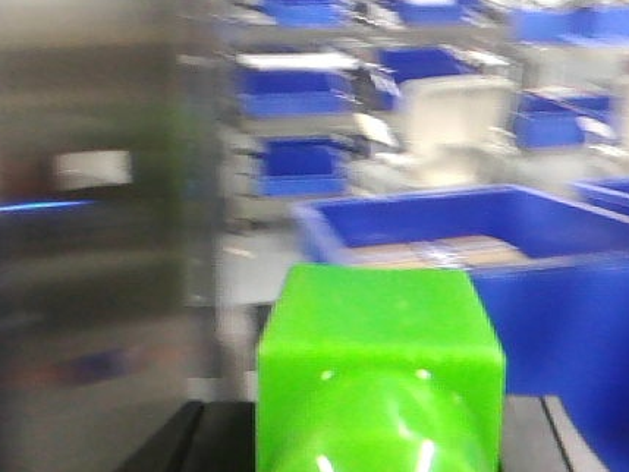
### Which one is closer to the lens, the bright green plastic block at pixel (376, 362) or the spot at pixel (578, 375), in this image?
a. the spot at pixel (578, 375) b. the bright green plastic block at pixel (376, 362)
b.

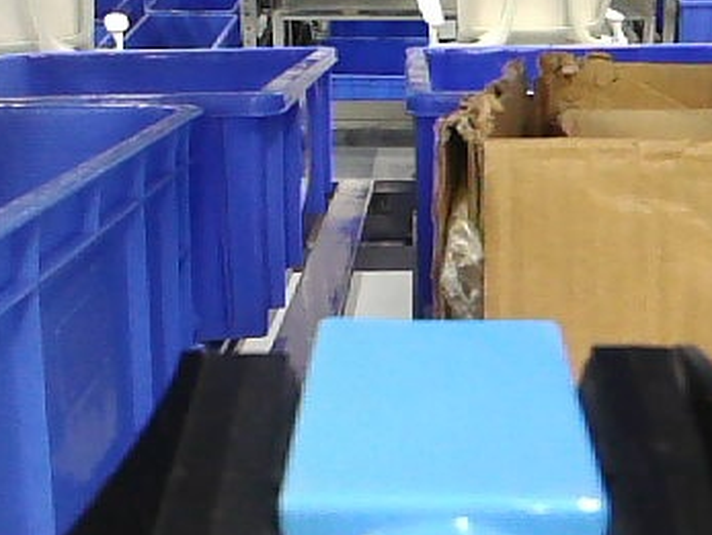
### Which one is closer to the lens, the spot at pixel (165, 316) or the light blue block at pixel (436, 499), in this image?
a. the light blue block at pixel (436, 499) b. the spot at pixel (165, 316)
a.

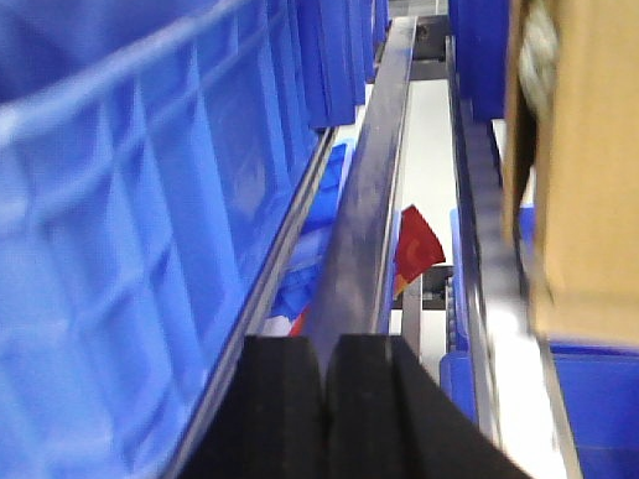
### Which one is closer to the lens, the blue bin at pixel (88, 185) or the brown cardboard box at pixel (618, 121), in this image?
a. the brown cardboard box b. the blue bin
b.

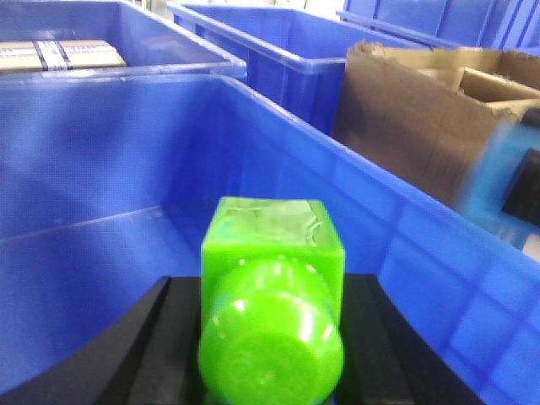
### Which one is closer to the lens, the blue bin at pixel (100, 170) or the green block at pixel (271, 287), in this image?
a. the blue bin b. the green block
b.

